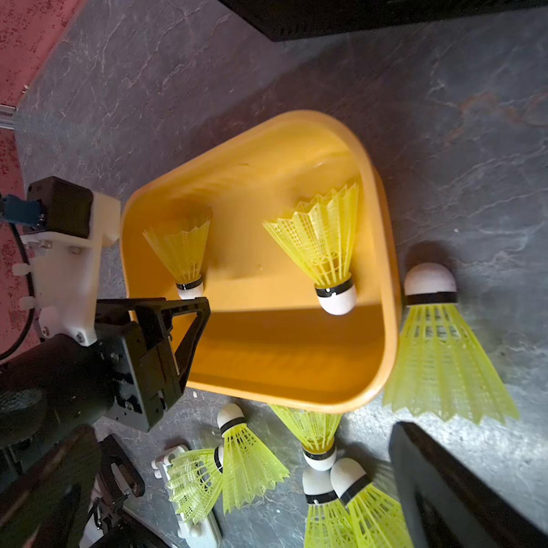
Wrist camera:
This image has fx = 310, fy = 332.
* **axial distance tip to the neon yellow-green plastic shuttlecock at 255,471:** 3.9 inches
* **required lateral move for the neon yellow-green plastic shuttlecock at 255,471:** right
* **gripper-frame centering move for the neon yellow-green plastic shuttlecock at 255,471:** right: 0.4 inches; down: 6.8 inches
